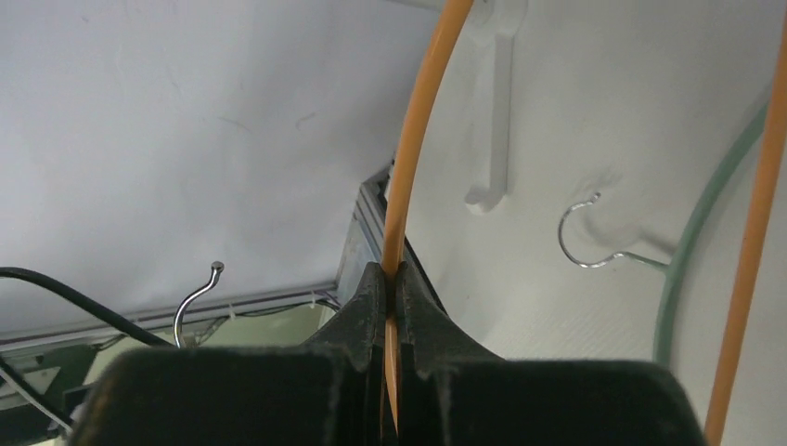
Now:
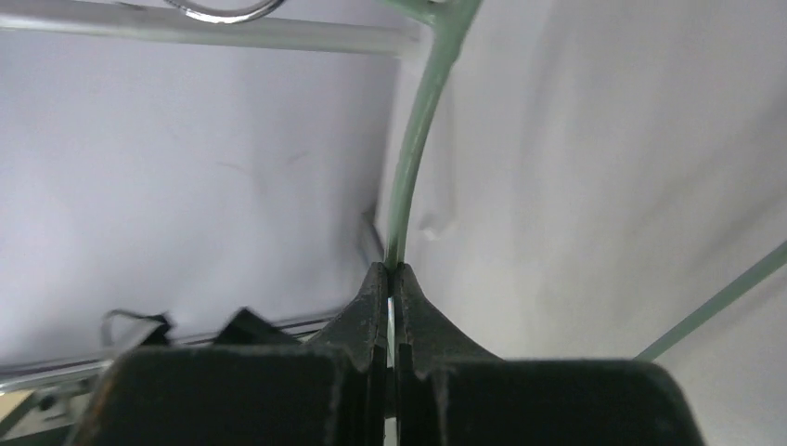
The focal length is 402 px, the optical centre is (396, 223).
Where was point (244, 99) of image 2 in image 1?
[257, 47]
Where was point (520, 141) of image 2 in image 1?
[616, 114]
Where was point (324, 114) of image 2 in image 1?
[341, 72]
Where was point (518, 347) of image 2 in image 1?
[587, 325]
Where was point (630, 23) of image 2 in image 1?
out of view
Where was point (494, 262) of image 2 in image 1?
[561, 239]
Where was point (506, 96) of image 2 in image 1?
[601, 65]
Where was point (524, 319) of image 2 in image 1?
[600, 297]
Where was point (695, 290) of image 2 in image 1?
out of view
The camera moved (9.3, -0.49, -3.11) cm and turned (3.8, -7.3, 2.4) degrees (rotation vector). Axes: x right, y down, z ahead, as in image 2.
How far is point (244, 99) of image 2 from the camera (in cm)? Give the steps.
Match in image 1: (257, 47)
Lens distortion: small
With the camera's turn undone = (257, 47) rotated by (-3.8, 7.3, -2.4) degrees = (309, 88)
Shift in x = 309 - 244 = 65 px
Pixels from centre = 309 - 396 = -87 px
Depth = (focal length × move right - pixels from centre × move ahead) / shift = (402 × 9.3 - (-87) × (-3.11)) / 65 = (3738.6 - 270.57) / 65 = 3468.03 / 65 = 53.4 cm
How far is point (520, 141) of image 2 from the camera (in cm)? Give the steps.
Match in image 1: (616, 114)
Lens distortion: small
With the camera's turn undone = (616, 114) rotated by (-3.8, 7.3, -2.4) degrees = (679, 124)
Shift in x = 679 - 520 = 159 px
Pixels from centre = 679 - 396 = 283 px
Depth = (focal length × move right - pixels from centre × move ahead) / shift = (402 × 9.3 - 283 × (-3.11)) / 159 = (3738.6 - (-880.13)) / 159 = 4618.73 / 159 = 29.0 cm
